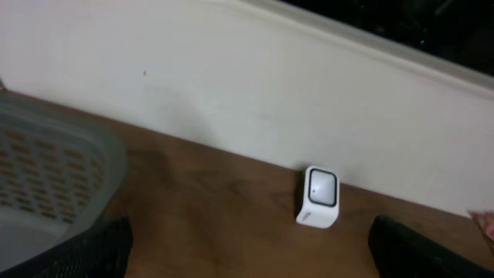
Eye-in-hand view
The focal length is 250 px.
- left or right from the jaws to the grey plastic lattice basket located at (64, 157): left
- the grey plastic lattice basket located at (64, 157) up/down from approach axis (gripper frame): 8.7 cm down
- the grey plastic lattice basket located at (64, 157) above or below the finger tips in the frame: above
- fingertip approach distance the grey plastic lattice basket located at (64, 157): 20.0 cm
